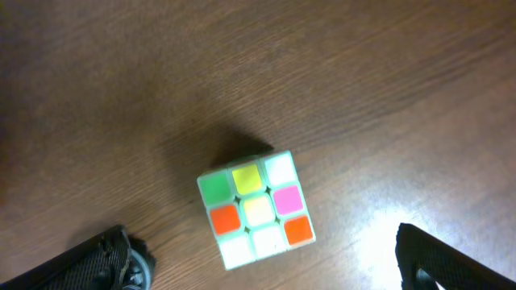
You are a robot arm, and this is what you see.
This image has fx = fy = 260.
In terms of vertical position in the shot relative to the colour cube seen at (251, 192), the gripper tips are further down.
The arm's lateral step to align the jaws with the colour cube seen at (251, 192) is 2 mm to the left.
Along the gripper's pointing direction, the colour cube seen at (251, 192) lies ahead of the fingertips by 53 mm.
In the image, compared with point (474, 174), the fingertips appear lower.
